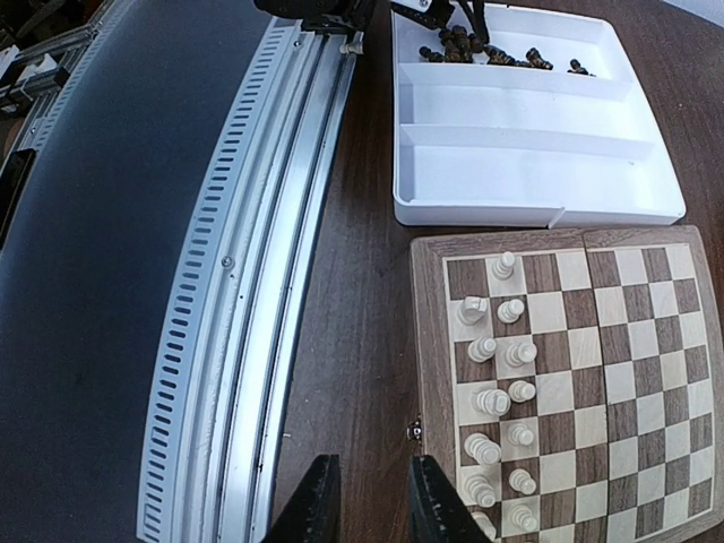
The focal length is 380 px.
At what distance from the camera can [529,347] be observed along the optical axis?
0.240 m

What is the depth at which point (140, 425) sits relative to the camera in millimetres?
287

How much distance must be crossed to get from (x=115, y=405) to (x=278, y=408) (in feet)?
0.551

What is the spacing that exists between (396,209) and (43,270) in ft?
1.357

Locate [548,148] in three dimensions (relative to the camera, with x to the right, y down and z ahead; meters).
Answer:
(0.172, -0.115, 0.328)

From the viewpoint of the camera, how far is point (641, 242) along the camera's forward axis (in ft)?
0.899

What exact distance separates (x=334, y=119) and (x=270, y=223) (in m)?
0.124

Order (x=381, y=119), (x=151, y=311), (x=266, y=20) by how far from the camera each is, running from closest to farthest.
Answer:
(x=151, y=311) → (x=381, y=119) → (x=266, y=20)

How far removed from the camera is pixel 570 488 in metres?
0.226

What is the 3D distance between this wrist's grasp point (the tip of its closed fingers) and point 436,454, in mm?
178

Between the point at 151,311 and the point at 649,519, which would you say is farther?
the point at 151,311

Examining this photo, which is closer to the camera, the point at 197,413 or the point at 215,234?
the point at 197,413

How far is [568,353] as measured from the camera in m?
0.256

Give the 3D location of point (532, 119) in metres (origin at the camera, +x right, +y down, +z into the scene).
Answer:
(0.165, -0.150, 0.342)

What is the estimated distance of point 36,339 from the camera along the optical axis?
320 millimetres

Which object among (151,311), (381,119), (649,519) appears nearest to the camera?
(649,519)

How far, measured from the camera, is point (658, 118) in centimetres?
33.8

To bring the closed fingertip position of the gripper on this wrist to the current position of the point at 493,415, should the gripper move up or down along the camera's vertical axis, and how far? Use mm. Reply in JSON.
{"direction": "down", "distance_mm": 50}

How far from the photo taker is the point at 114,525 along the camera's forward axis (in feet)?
0.849

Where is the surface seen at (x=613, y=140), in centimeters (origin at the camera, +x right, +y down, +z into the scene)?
(23.7, -12.4, 30.5)

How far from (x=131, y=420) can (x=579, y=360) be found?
385mm

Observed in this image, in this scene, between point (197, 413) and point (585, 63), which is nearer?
point (197, 413)

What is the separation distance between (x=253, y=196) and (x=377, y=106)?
15.1cm

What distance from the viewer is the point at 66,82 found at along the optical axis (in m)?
0.447

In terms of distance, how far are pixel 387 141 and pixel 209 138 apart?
0.614 ft

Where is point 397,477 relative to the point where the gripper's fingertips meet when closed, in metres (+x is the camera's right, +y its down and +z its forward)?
(0.021, 0.106, 0.173)

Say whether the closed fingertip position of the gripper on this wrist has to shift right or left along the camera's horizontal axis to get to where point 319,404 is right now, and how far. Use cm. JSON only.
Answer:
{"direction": "left", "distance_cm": 3.9}
